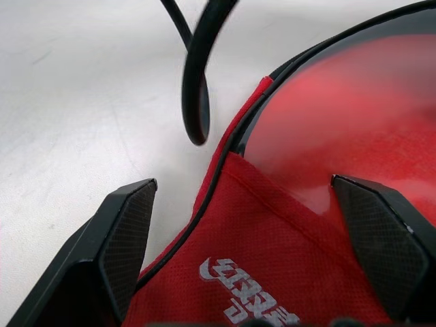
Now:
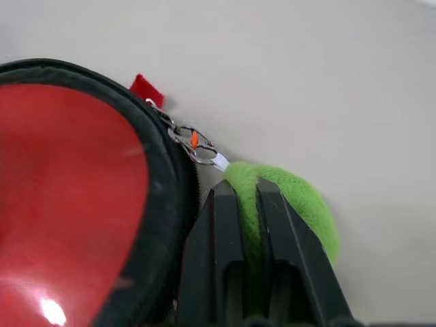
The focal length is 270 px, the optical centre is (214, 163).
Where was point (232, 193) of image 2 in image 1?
on the gripper
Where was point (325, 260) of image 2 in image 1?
on the gripper
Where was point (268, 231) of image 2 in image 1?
on the gripper
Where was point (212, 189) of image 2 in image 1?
on the gripper
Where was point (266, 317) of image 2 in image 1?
on the gripper
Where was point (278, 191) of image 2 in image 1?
on the gripper
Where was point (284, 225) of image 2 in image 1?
on the gripper
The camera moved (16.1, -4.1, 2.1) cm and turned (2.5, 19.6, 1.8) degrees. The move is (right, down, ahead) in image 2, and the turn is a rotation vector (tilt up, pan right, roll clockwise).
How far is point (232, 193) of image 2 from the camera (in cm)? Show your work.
In image 1: it moves with the camera, so can't triangulate
Depth by eye ≈ 7.7 cm
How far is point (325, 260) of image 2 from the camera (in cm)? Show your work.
In image 1: it moves with the camera, so can't triangulate
Depth by eye ≈ 6.2 cm
